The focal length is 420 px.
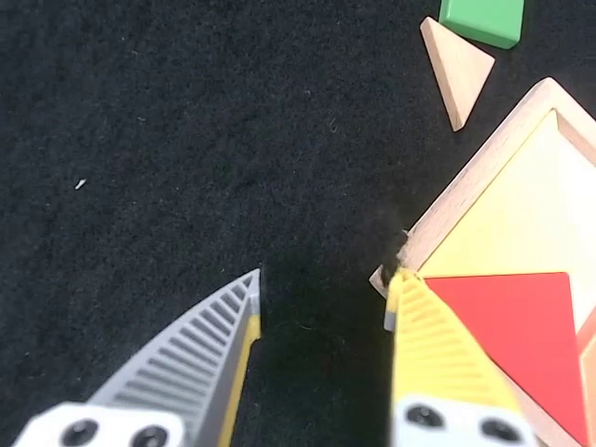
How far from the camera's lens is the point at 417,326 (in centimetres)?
10.7

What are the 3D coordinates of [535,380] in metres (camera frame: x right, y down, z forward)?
(0.096, 0.063, 0.165)

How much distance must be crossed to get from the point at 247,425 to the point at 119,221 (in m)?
0.085

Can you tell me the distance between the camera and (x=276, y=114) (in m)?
0.166

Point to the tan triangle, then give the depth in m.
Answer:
(456, 64), 0.178 m

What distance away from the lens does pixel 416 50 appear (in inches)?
7.10

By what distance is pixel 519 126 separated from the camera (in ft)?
0.586

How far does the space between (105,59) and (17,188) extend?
5.6 centimetres

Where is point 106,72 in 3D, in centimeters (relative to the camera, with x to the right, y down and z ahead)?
(-6.7, -5.4, 15.7)

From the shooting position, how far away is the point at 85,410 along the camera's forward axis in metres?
0.075

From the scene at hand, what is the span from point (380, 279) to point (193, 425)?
10.1cm

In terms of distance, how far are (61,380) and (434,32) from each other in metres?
0.193

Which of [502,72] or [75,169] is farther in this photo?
[502,72]

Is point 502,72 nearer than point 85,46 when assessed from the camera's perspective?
No

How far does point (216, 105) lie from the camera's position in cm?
16.3

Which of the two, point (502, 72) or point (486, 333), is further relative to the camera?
point (502, 72)

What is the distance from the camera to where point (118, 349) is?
5.72 inches

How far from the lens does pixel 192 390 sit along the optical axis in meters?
0.085
